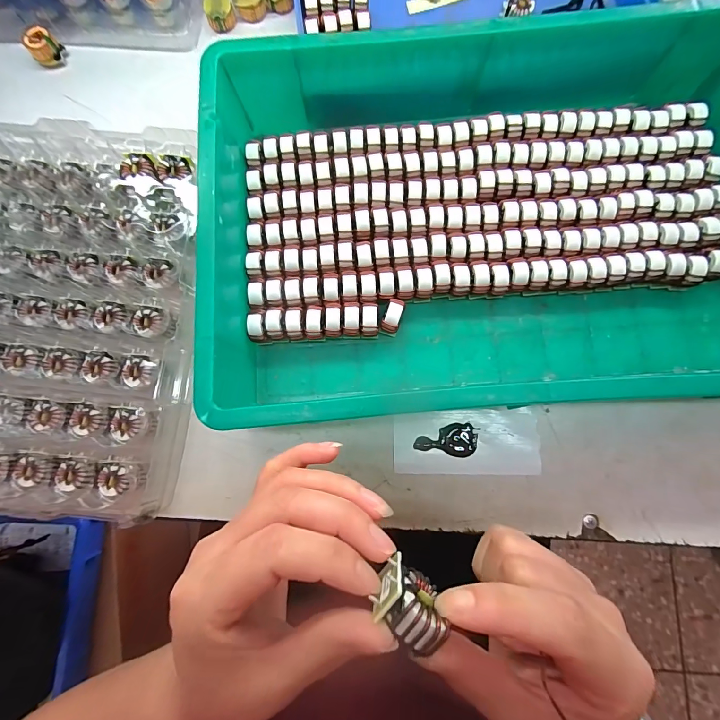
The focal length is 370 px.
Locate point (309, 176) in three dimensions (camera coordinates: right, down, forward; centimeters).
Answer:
(-4.3, -15.7, 31.2)

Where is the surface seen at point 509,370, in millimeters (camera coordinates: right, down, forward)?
(121, 8, 303)

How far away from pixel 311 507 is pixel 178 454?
204 mm

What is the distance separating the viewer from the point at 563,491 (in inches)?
11.50

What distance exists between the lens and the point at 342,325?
0.290 m

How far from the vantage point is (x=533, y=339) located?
310mm

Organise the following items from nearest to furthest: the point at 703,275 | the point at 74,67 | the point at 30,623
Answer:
the point at 703,275
the point at 74,67
the point at 30,623

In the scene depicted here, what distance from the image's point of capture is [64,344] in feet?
0.945

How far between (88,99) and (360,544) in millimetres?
489

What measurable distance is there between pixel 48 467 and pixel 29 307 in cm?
13.1

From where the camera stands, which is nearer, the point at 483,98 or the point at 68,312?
the point at 68,312

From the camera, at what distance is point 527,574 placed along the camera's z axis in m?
0.142

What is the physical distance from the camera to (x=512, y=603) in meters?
0.124

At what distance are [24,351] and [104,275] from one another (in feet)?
0.274

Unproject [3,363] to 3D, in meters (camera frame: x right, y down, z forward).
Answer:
(-0.279, 0.002, 0.284)

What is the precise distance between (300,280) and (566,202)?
225 mm

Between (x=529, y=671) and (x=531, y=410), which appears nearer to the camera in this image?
(x=529, y=671)

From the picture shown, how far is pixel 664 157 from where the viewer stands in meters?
0.309

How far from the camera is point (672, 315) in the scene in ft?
1.015

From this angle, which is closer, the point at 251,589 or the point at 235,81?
the point at 251,589

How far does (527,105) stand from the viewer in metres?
0.344

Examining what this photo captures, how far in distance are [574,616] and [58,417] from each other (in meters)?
0.342

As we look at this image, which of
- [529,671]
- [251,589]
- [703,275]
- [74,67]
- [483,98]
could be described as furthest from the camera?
[74,67]
